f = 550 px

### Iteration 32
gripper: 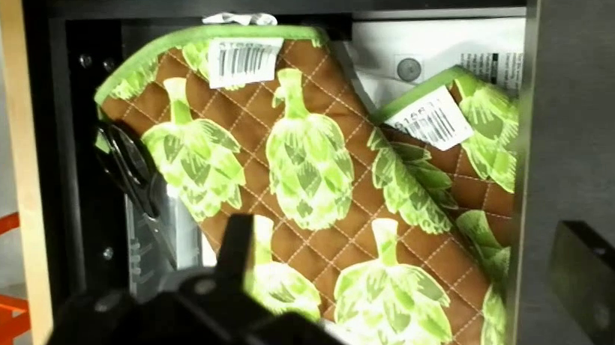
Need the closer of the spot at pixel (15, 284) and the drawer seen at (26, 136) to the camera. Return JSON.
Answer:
{"result": "drawer seen at (26, 136)"}

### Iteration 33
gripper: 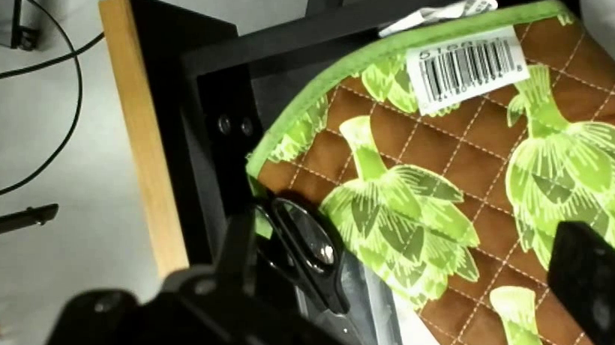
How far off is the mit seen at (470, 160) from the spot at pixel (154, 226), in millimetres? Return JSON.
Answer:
{"result_mm": 157}
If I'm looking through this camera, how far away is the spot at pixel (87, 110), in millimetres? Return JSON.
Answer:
{"result_mm": 1264}
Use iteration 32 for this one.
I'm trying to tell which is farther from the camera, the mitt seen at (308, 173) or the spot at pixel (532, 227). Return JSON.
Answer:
{"result": "mitt seen at (308, 173)"}
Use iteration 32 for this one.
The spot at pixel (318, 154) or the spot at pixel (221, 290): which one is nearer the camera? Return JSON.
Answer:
{"result": "spot at pixel (221, 290)"}
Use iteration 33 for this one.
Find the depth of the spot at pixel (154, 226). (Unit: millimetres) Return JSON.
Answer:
{"result_mm": 275}
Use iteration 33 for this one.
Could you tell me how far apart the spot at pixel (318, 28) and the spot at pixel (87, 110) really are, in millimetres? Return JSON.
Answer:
{"result_mm": 1122}
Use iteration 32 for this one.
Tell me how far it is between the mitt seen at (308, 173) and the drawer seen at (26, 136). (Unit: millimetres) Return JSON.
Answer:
{"result_mm": 187}
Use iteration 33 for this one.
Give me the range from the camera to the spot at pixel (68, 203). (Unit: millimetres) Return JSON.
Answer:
{"result_mm": 1319}
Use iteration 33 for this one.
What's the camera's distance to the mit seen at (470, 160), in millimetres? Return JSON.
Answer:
{"result_mm": 258}
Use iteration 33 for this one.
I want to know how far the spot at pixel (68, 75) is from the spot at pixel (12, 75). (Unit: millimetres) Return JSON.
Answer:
{"result_mm": 164}
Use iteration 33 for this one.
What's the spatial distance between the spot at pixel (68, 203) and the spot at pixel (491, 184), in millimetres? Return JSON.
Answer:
{"result_mm": 1253}
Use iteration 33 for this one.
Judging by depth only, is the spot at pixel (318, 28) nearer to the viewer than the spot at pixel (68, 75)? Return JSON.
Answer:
{"result": true}
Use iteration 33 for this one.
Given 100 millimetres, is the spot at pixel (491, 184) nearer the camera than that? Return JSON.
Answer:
{"result": false}
